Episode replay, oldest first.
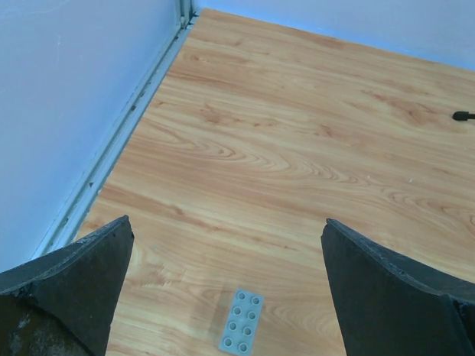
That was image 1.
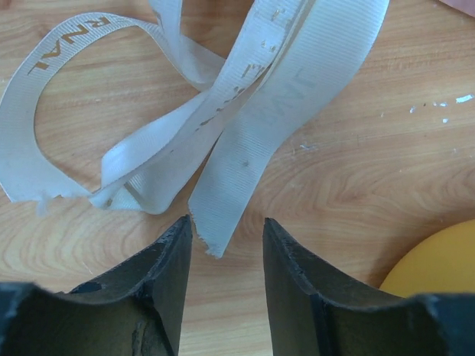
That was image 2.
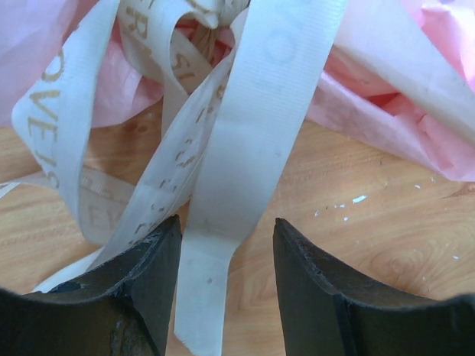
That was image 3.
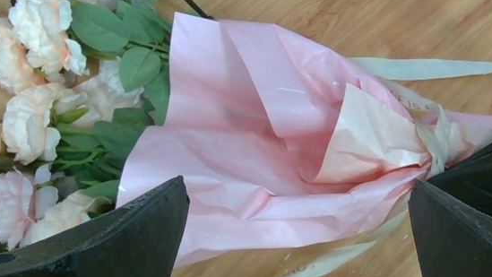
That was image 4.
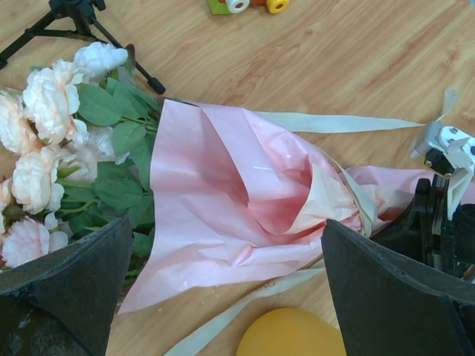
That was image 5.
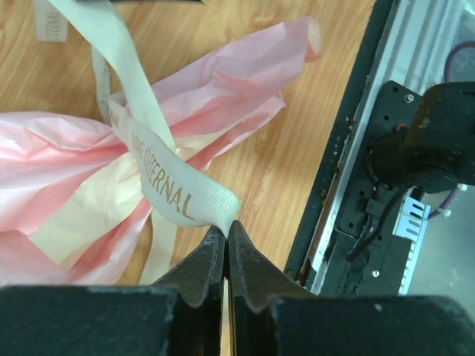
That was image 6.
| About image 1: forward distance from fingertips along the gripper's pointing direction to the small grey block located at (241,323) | 25 mm. |
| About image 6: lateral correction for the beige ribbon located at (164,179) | Left. |
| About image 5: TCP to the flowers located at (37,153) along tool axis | 142 mm. |
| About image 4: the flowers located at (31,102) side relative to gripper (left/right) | Left. |
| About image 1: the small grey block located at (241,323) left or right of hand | Right. |
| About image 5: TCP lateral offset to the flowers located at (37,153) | Left by 184 mm. |
